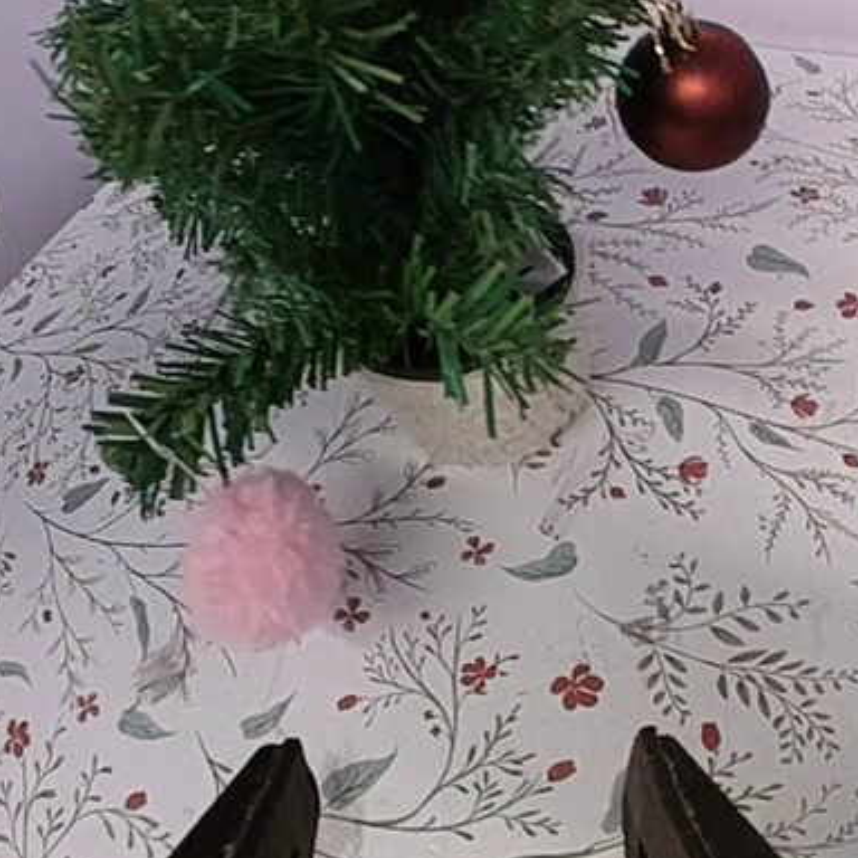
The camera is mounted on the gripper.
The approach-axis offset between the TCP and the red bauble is 15.1cm.
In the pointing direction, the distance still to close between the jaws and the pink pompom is 13.0cm.
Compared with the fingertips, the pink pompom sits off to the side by 6.3cm to the left.
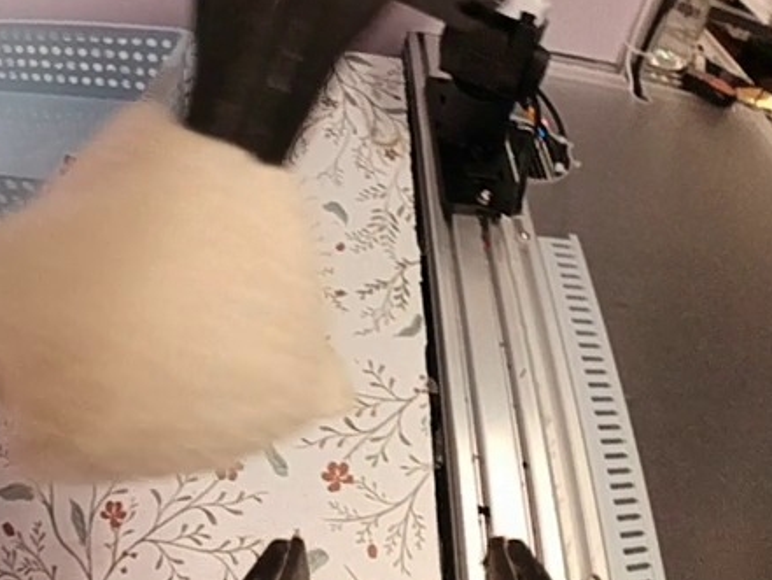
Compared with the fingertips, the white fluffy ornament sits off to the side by 2.3cm to the left.
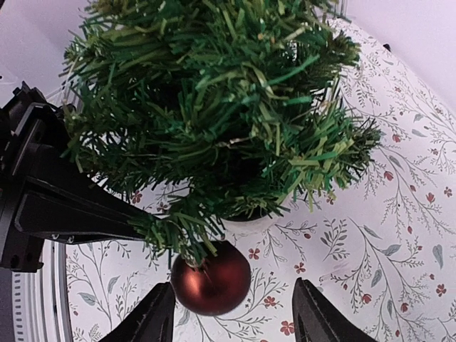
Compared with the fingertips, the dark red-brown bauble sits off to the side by 1.1cm to the left.
